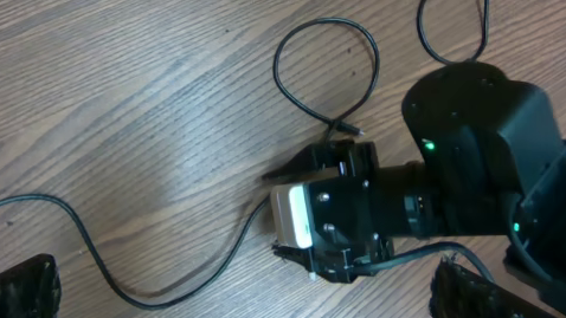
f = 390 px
Estimate the camera's range to the surface at x=91, y=96. Use centimetres. No need to be exact. Digits only.

35

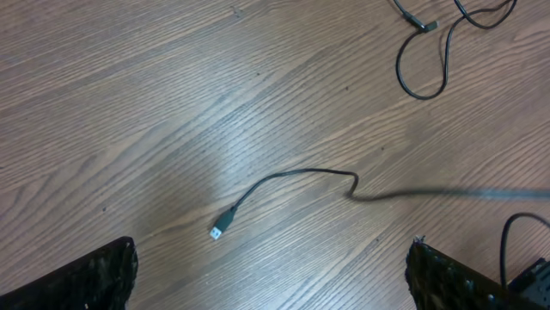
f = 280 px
Estimate the camera's range to the surface at x=22, y=282. Use centimetres. No need to be exact. Digits only.

32

